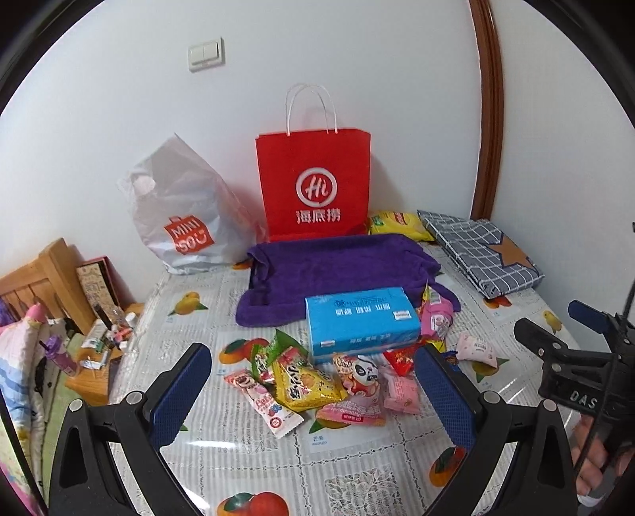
**Question:** How far back from the lens is the point at (460, 129) (centimetres)? Number only.
**Answer:** 53.4

**Question:** Give the depth of the point at (490, 210) relative to the camera. In centimetres, please. Number only.
**Answer:** 63.4

**Question:** Could you tell me how far apart the point at (465, 338) and the point at (490, 210) really are (centimetres)? Number only.
**Answer:** 56.2

**Question:** is the point at (292, 201) behind the point at (180, 458) depth-wise
**Answer:** yes

